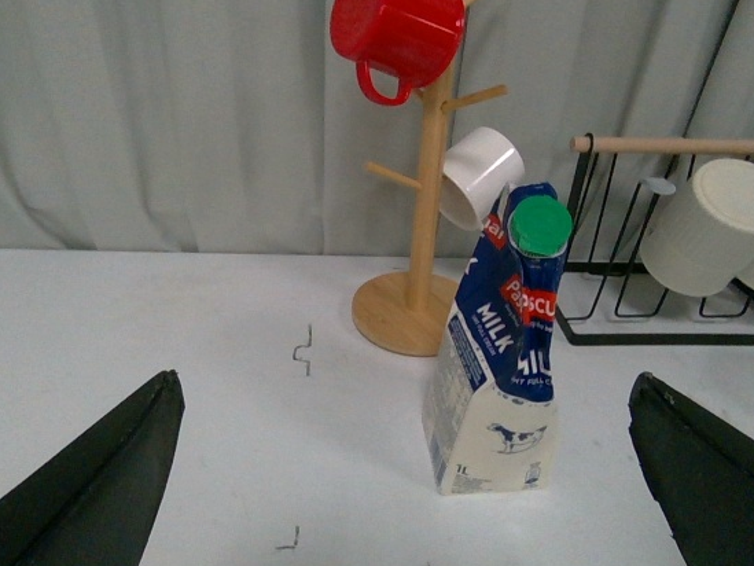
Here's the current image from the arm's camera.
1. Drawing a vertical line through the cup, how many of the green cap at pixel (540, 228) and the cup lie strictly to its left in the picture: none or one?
None
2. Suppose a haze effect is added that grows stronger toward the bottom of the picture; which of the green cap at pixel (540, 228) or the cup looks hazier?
The green cap
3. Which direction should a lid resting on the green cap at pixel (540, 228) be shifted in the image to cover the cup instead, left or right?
Left
